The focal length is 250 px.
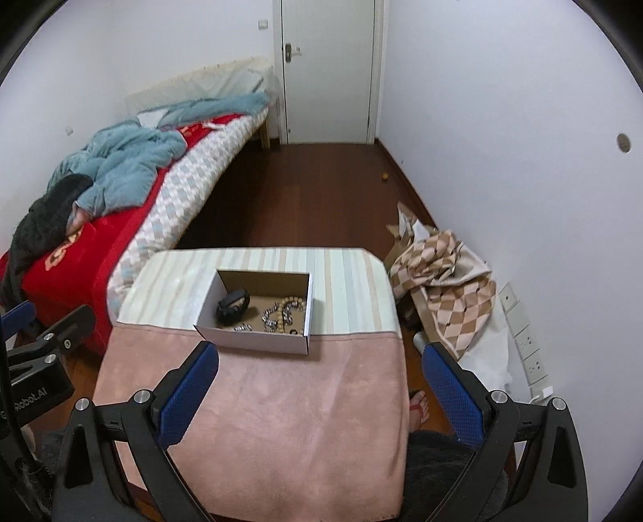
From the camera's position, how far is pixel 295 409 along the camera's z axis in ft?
1.096

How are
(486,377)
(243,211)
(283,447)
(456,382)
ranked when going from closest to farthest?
(456,382) → (283,447) → (486,377) → (243,211)

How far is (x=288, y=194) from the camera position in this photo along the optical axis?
5.118 ft

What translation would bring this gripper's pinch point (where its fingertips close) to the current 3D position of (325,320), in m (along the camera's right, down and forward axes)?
(0.009, 0.049, 0.312)

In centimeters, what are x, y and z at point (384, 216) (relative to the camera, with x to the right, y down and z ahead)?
(38.1, -33.2, 140.5)

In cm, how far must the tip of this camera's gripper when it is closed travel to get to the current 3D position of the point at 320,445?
27.2

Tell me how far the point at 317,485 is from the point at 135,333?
0.444 metres

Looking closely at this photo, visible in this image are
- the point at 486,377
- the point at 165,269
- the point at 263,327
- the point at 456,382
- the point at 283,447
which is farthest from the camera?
the point at 486,377

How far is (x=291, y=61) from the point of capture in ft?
5.176

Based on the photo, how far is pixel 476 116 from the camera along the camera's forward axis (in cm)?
70.4

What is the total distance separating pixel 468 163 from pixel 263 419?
1127 millimetres

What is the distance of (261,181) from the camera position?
1.689 meters

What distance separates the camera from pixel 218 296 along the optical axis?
16.93 inches

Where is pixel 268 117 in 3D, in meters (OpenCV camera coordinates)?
(-0.495, -1.487, 1.992)

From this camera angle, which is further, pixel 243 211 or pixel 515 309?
pixel 243 211

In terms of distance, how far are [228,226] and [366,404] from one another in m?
1.254

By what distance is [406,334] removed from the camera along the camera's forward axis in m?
0.906

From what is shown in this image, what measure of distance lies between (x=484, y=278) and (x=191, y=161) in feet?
3.967

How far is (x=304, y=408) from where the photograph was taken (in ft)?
1.101

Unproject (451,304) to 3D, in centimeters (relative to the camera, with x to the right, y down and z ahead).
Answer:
(44.2, 10.8, 74.8)

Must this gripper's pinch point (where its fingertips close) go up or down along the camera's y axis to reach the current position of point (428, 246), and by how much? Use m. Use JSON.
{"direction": "up", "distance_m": 0.126}

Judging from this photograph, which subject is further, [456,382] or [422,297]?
[422,297]

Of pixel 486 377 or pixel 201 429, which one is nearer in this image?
pixel 201 429

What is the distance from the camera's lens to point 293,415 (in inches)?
12.93

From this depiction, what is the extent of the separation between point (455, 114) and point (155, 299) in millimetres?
1322

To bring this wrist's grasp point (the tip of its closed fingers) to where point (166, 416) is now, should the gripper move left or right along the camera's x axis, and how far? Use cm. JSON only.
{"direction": "left", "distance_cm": 5.1}

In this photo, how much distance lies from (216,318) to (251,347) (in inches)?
3.61
